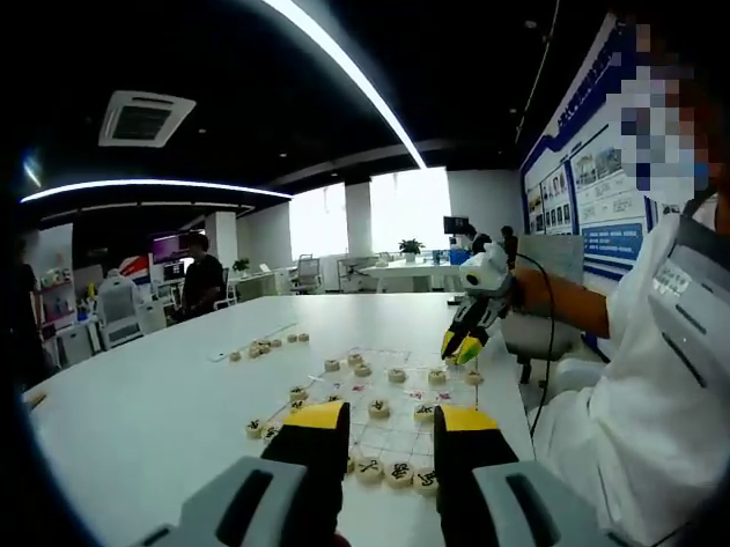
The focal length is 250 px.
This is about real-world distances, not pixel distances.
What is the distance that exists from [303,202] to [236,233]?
2.182 meters

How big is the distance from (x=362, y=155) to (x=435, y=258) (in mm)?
2807

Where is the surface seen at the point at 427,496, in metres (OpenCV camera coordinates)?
(0.047, 0.179, 0.132)

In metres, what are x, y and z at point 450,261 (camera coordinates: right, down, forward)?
(0.866, -0.126, 2.399)

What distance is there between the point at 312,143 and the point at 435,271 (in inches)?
122.42

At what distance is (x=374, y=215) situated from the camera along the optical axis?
5146 mm

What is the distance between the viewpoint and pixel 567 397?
0.261 m

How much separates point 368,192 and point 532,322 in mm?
4645

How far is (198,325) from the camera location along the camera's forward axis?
0.781 m

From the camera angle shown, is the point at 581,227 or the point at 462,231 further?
the point at 462,231

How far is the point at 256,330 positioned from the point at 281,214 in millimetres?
5930

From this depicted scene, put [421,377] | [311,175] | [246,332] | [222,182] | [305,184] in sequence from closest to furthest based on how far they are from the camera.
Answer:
1. [421,377]
2. [246,332]
3. [222,182]
4. [311,175]
5. [305,184]

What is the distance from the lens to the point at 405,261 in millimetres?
3246

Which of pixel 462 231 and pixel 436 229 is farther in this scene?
pixel 436 229

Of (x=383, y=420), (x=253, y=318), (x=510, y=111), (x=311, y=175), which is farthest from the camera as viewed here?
(x=311, y=175)

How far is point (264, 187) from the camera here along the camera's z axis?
16.127 feet

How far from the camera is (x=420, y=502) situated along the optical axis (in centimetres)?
12.8

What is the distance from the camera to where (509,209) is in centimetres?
409.7

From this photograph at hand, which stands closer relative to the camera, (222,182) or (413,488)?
(413,488)

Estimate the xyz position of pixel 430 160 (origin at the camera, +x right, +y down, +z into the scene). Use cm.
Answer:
(129.6, -235.4, 454.5)

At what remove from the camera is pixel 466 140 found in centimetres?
350.3

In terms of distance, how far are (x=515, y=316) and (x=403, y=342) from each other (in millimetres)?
1071

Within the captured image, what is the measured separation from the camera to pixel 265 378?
0.373m
